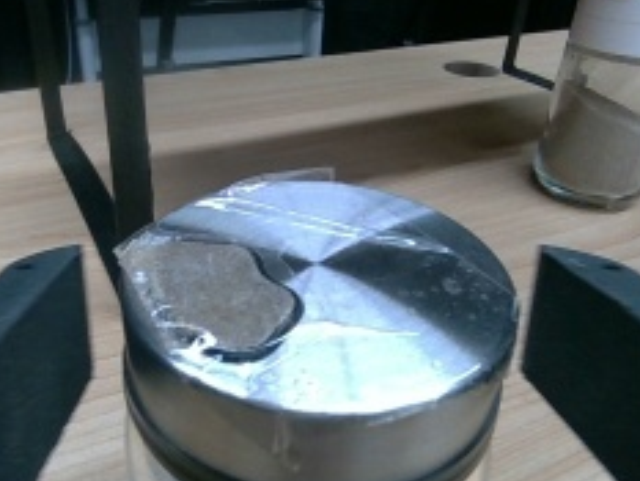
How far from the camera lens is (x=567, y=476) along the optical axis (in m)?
0.148

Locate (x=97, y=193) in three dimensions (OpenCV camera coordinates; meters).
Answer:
(-0.094, -0.020, 0.243)

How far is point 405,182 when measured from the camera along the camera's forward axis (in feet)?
0.909

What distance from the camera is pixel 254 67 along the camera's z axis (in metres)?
0.414

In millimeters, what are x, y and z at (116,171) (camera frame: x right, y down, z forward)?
(-56, -19, 158)

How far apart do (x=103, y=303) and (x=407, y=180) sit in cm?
15.1

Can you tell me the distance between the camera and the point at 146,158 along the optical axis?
15.9cm

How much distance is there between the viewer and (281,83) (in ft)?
1.266

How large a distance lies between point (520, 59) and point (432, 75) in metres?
0.088

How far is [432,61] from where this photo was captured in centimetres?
45.5

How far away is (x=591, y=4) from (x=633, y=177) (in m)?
0.072

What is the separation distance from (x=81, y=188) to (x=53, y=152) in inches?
1.79

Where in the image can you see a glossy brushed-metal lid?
[322,317]

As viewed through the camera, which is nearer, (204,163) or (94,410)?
(94,410)

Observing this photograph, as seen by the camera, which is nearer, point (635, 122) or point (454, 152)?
point (635, 122)

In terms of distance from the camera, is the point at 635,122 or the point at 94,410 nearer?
the point at 94,410

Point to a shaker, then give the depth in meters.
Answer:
[627, 125], 0.246 meters

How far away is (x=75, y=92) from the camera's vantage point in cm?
34.8

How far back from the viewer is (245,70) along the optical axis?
0.409m
